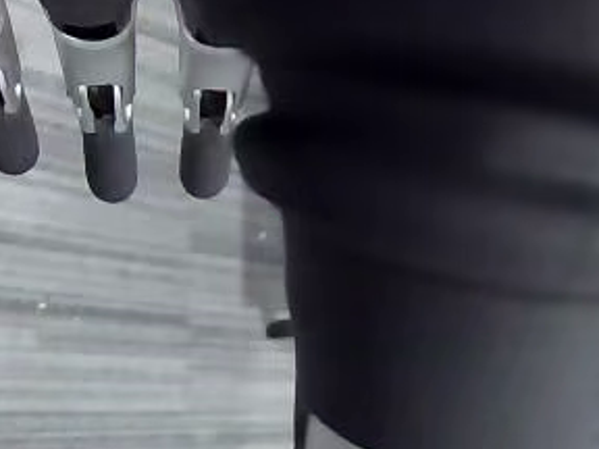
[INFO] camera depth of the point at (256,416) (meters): 0.817
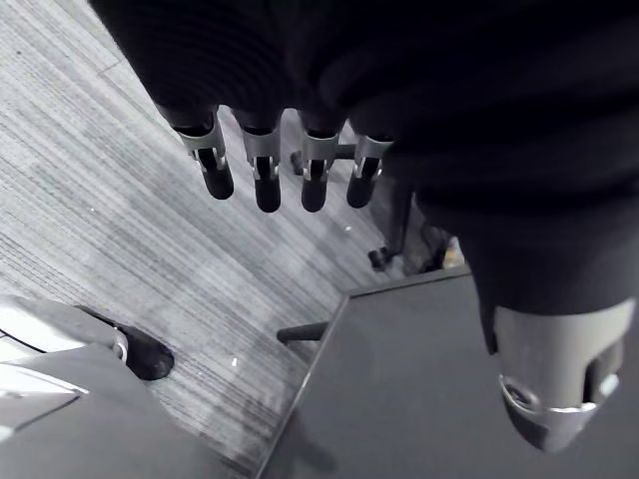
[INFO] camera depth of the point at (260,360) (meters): 0.626
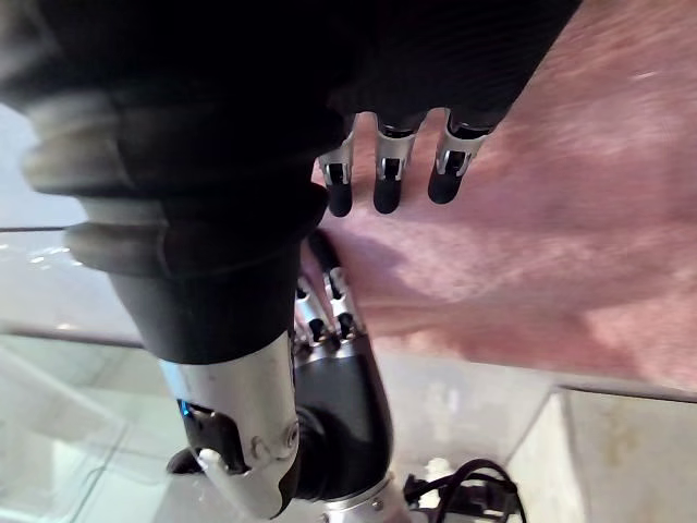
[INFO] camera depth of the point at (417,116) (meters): 0.118
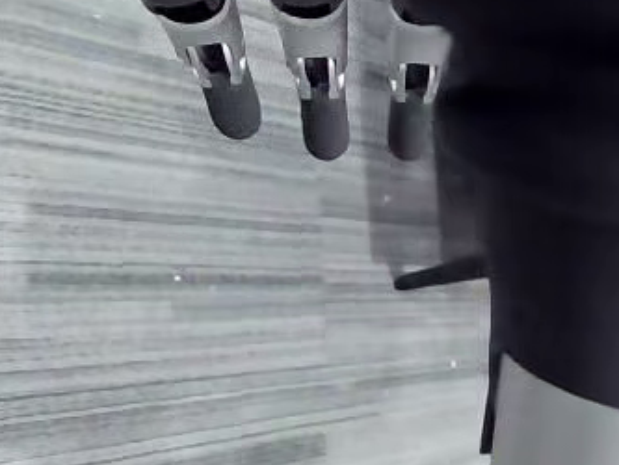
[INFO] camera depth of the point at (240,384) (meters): 0.690
